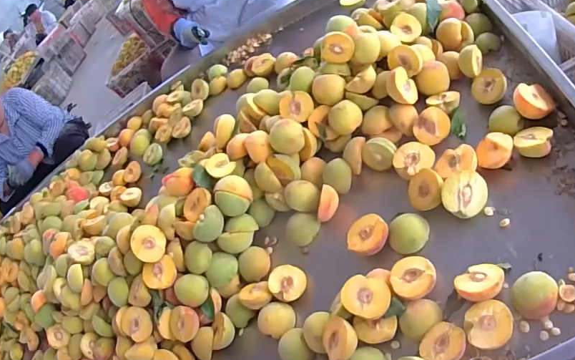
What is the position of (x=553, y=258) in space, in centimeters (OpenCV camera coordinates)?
(33.7, 10.7, 48.7)

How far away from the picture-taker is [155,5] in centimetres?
147.4

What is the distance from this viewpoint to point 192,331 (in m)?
0.70

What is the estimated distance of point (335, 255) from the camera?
27.93 inches

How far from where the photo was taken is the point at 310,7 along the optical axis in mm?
1206

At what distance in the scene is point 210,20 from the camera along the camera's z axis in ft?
5.22

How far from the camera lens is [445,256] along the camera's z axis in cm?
58.1

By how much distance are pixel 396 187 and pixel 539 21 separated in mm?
537

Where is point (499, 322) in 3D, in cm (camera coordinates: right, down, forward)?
(24.4, 17.4, 46.0)

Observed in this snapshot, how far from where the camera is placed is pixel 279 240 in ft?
2.56

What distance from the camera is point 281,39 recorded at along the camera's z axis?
121.7cm

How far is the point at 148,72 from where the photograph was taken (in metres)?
2.20

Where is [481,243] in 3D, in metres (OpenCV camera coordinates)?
(0.265, 0.091, 0.564)
